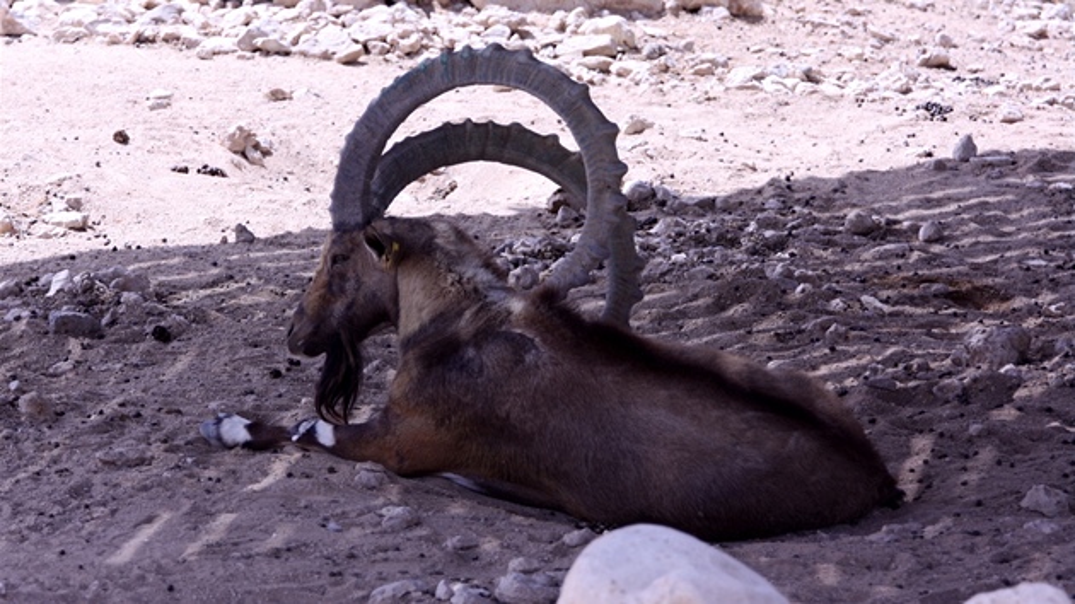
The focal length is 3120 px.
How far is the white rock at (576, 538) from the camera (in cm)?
1005.5
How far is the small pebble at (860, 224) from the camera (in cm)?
1818.7
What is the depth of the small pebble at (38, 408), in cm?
1275.8
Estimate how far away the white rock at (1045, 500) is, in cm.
1074.2
